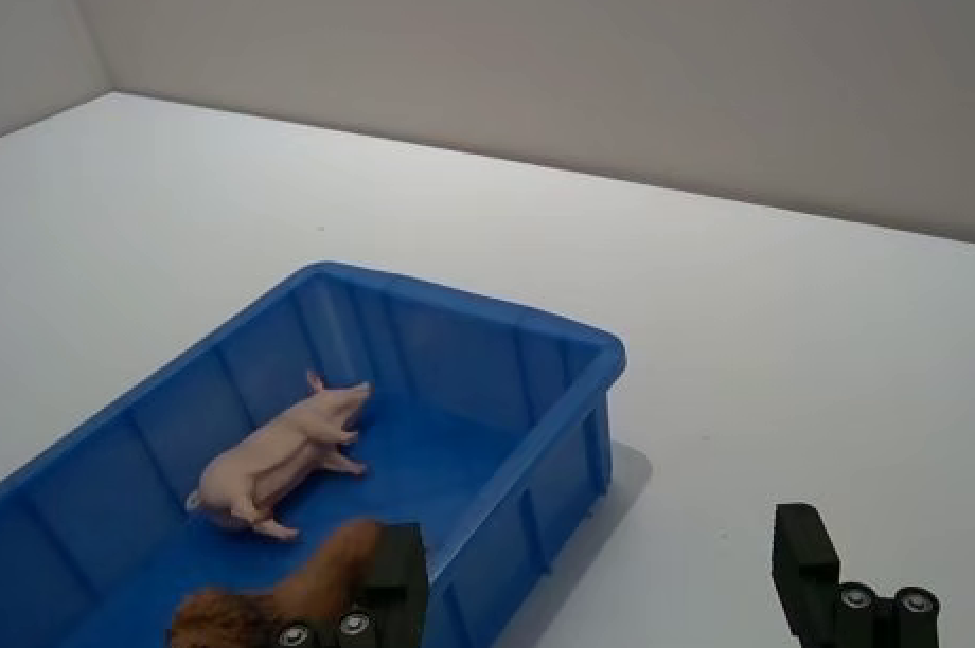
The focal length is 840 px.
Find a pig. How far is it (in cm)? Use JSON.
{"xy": [282, 450], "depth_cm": 36.6}
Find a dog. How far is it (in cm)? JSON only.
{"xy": [259, 621], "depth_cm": 25.6}
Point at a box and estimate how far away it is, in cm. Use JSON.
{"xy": [471, 306], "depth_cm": 37.1}
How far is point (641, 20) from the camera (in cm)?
53.3
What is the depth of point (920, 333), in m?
0.429
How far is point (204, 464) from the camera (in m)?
0.373
